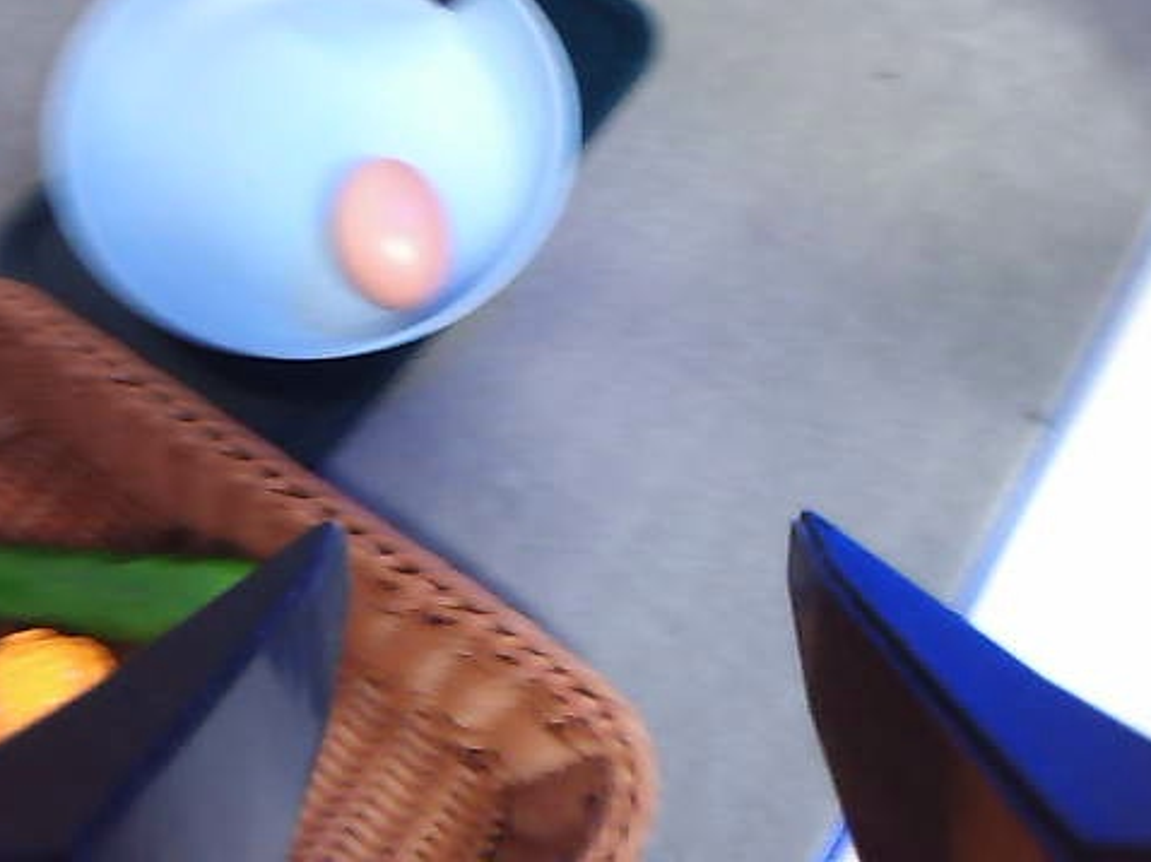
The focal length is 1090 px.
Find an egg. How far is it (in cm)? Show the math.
Pixel: (391, 217)
Edge pixels: (333, 234), (449, 234)
Size in pixels = 449 − 333 = 116 px
Real size ≈ 4.5 cm
Distance = focal length × real size ÷ size in pixels = 1090 × 4.5 ÷ 116 = 42.3 cm
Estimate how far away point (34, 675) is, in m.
0.33
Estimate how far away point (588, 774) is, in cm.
33.4
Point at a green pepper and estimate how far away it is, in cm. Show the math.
Pixel: (107, 595)
Edge pixels: (11, 621), (18, 546)
Size in pixels = √((18 − 11)² + (621 − 546)²) = 75 px
Real size ≈ 2.4 cm
Distance = focal length × real size ÷ size in pixels = 1090 × 2.4 ÷ 75 = 34.9 cm
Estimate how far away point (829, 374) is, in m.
0.44
